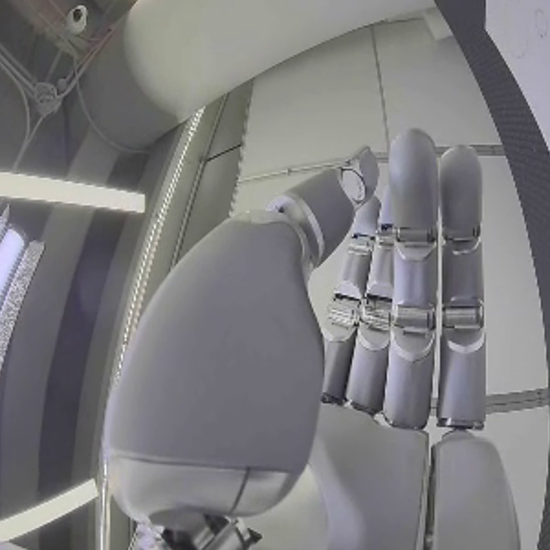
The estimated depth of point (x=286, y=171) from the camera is 4 ft.
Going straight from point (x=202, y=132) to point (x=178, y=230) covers 3 ft.
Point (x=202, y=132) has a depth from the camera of 7 ft.
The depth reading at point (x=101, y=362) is 5 ft.
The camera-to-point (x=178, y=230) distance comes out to 6 ft.
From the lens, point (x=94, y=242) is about 6 ft away.
